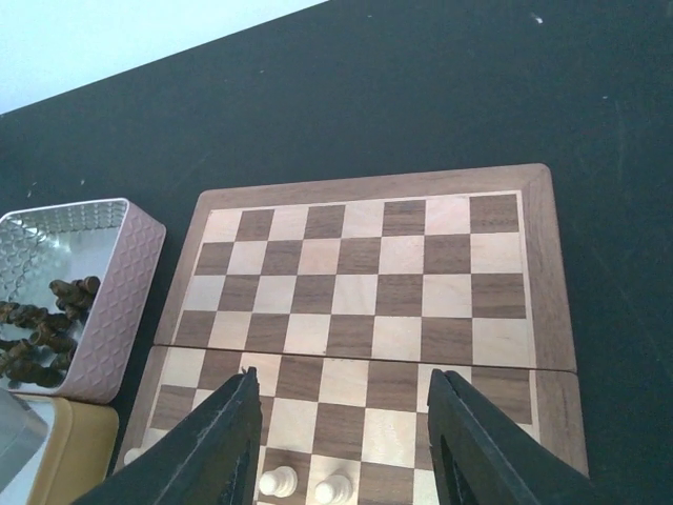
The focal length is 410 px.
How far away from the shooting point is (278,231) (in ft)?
1.077

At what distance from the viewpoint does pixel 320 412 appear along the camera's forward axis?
254mm

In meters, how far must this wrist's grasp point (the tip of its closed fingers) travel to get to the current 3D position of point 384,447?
0.161

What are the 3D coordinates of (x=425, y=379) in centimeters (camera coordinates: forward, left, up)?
(24.4, -5.5, -7.4)

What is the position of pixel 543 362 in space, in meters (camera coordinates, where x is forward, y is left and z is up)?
(0.228, -0.118, -0.061)

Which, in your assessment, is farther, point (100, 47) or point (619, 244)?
point (100, 47)

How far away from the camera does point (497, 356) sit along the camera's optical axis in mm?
237

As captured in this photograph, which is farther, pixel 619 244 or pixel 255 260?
pixel 255 260

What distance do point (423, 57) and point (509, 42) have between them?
0.079 metres

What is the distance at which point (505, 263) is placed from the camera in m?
0.260

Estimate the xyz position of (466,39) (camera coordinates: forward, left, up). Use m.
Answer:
(0.396, -0.130, 0.208)

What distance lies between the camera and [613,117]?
310 mm

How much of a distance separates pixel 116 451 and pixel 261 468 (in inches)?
5.43

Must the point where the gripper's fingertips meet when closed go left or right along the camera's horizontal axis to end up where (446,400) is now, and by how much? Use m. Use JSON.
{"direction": "right", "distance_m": 0.020}

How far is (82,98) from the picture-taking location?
1.919 ft

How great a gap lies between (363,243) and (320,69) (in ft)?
0.791

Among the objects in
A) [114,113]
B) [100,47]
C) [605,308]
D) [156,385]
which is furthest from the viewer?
[100,47]

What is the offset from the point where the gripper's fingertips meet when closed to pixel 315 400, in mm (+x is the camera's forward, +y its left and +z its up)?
(163, 13, -59)

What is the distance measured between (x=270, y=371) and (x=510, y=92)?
30.1cm

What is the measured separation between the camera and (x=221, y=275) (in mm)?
326

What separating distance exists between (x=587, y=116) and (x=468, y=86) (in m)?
0.101

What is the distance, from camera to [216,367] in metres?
0.290

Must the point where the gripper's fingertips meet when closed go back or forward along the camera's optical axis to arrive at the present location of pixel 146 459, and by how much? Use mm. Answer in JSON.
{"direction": "back", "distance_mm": 38}

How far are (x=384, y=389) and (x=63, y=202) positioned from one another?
1.450ft

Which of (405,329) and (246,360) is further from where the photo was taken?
(246,360)

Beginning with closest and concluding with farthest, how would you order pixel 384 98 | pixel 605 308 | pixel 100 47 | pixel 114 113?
pixel 605 308 < pixel 384 98 < pixel 114 113 < pixel 100 47

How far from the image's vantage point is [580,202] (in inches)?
11.34
